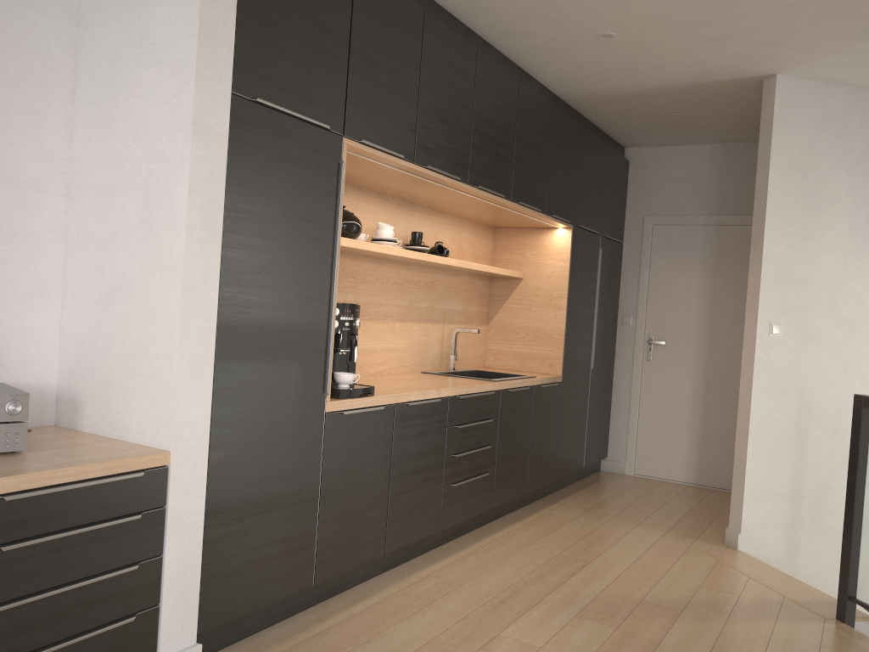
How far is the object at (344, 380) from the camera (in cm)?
323.7
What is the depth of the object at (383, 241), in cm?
398.3
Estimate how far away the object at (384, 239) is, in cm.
398.0
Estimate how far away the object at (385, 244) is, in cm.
398.1
